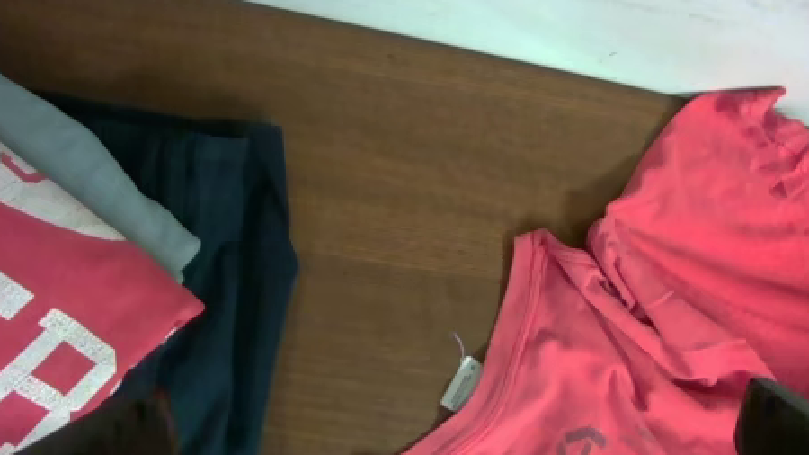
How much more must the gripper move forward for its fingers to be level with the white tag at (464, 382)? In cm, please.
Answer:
Roughly 19.4 cm
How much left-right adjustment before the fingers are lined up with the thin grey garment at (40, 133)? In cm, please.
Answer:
Left: 17.9 cm
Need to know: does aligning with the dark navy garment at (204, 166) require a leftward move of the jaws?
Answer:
Yes
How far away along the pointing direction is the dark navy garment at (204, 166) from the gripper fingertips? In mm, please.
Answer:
Roughly 194 mm
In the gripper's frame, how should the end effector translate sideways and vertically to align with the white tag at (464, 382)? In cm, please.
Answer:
Right: 0.2 cm, down: 17.3 cm
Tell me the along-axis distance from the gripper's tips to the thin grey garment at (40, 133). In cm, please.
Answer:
Roughly 16.3 cm
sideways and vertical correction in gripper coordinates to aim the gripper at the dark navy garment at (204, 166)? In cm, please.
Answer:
Left: 12.6 cm, down: 3.6 cm
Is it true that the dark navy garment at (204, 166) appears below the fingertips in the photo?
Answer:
No
